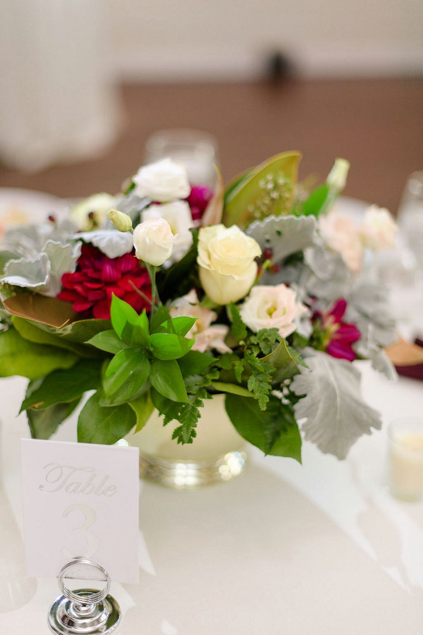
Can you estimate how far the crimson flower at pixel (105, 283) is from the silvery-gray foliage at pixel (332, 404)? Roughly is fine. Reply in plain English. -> 0.21 m
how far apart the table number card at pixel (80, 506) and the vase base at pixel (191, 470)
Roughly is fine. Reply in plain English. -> 0.16 m
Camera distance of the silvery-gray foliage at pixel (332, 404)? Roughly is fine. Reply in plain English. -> 0.81 m from the camera.
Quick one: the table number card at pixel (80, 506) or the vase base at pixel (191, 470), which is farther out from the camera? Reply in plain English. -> It would be the vase base.
